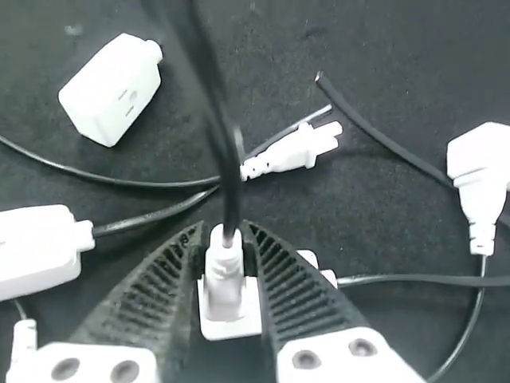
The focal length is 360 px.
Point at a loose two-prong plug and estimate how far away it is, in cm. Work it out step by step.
Location: (291, 152)
Edge pixels: (263, 174), (338, 123)
Size in pixels = sqrt((338 - 263)^2 + (174 - 123)^2) = 91 px
True size ≈ 4.3 cm
Depth = focal length * true size / size in pixels = 360 * 4.3 / 91 = 17.0 cm
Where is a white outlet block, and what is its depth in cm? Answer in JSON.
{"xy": [231, 319], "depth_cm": 12.7}
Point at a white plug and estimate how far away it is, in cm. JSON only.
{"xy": [222, 267], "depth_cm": 11.3}
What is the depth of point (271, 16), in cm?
22.3
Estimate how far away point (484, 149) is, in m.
0.17
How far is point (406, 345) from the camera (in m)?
0.15
